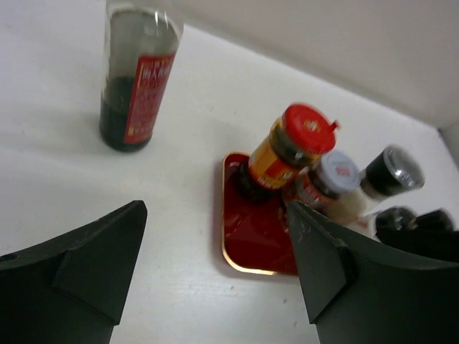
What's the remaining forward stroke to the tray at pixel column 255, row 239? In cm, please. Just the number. 8.4
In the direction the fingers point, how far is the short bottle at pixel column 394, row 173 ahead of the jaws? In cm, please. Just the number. 12.8
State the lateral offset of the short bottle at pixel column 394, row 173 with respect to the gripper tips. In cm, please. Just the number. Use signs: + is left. -20.7
